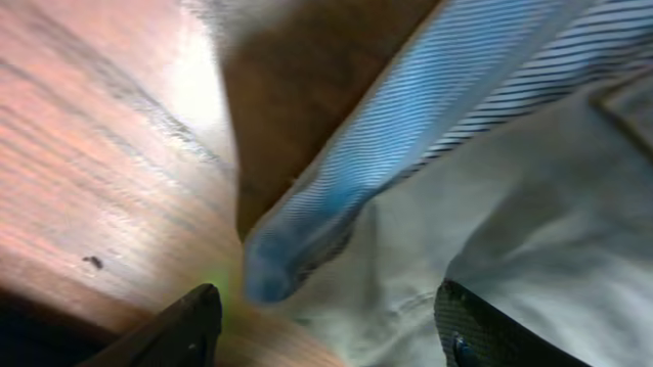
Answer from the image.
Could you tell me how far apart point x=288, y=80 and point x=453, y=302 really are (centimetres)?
~6.7 cm
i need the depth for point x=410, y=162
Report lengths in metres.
Approximately 0.087 m.
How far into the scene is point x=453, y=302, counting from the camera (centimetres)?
About 8.3 cm from the camera.
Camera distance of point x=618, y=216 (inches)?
About 3.5 in.
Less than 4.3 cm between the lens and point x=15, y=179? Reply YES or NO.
NO
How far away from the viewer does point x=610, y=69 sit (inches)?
The depth is 2.7 in.
